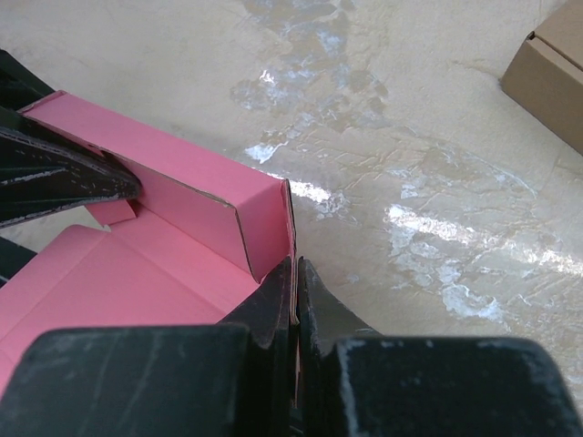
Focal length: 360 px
### Is the camera more than 0.2 m away from the spot at pixel [343, 244]? (yes/no)
Yes.

### Tell me the distance between the camera and the spot at pixel [448, 89].
0.245 m.

### What's the camera depth reading for the box at pixel [137, 281]?
0.192 m.

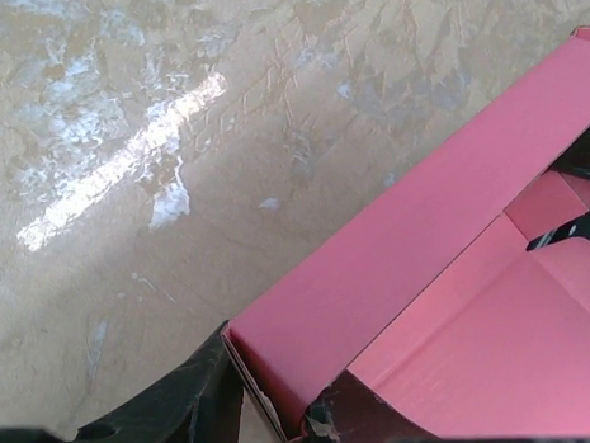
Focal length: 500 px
### Is the camera more than 0.4 m away from the box at pixel [494, 349]? (yes/no)
No.

### Tell me the distance between the camera and the spot at pixel [301, 288].
0.099 m.

### What's the camera depth reading for the spot at pixel [402, 12]?
0.291 m.

